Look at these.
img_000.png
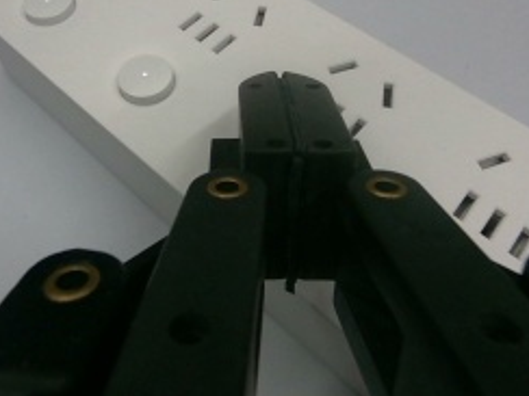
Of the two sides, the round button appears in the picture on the left.
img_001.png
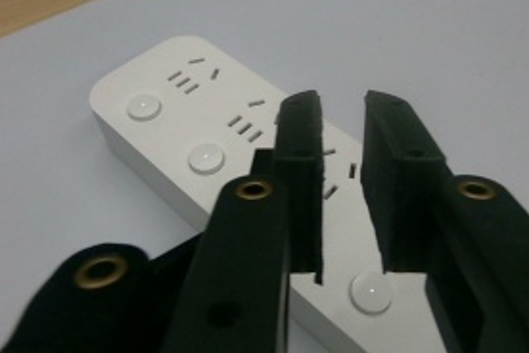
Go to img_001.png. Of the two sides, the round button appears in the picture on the right.
